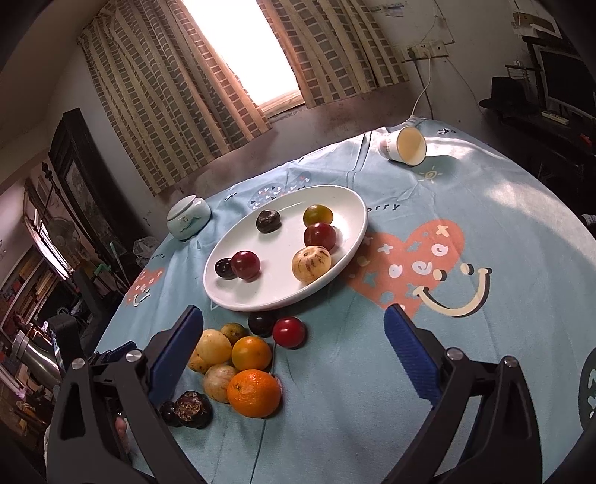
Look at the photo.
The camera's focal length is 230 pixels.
Query: From the camera's view, to reach the paper cup, which way must the smaller orange located at [251, 353] travel horizontally?
Result: right
Query: Using the large orange located at [253, 392] as the anchor, say whether the paper cup is right or left of it in the image.
Result: right
Query: If the robot picked up the smaller orange located at [251, 353], which way would it have to carry it in the image to reach the wrinkled dark fruit located at [268, 220], down or up?
Result: up
Query: The wrinkled dark fruit located at [268, 220] is fixed in place; which horizontal direction should the paper cup be shifted to reach it?
Result: left
Query: Hey, can you tell me whether the white plate located at [276, 288] is closer to the camera or farther from it than the large orange located at [253, 392]?
Result: farther
Query: Measured from the camera's view, what's the offset of the wrinkled dark fruit located at [268, 220] from the white plate located at [276, 288] in left/right, up/down and forward/back?
Result: 2.3 cm left; 9.4 cm up; 10.7 cm forward
Query: If someone dragged the smaller orange located at [251, 353] to the wrinkled dark fruit located at [268, 220], would that drag bring the object closer to the camera or farther from it?
Result: farther
Query: The wrinkled dark fruit located at [268, 220] wider than 8 cm?
Result: nope
